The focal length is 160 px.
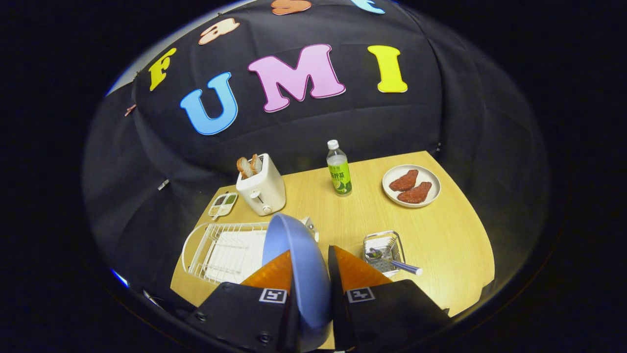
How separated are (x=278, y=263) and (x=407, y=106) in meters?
0.802

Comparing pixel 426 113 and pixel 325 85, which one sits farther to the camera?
pixel 426 113

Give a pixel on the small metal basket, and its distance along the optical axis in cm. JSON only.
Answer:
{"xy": [384, 250], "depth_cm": 32.9}

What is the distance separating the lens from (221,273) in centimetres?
36.8

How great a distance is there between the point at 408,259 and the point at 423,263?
43 mm

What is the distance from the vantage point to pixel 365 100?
56.0cm

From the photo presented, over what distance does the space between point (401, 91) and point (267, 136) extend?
2.124ft

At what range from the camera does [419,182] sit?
0.466 metres

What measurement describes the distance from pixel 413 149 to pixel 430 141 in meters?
0.136

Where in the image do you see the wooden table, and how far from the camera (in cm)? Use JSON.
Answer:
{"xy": [441, 235], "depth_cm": 30.7}

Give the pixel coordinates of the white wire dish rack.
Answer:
(223, 250)

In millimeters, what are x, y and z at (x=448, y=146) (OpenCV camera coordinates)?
(757, -239, 666)

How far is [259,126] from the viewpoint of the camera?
0.611m

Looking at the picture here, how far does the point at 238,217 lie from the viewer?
0.576 meters

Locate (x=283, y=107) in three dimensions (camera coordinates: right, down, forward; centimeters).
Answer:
(-13.5, -34.4, 56.4)

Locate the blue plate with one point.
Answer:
[294, 255]

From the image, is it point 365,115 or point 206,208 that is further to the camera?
point 206,208

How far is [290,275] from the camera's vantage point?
0.088m

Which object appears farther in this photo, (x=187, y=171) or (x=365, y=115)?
(x=187, y=171)

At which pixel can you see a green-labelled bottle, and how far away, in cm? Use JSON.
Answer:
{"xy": [339, 169], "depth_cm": 45.1}

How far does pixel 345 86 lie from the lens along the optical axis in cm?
51.7

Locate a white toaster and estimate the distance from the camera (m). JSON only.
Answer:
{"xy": [261, 189], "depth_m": 0.467}

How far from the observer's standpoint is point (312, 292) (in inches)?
2.93
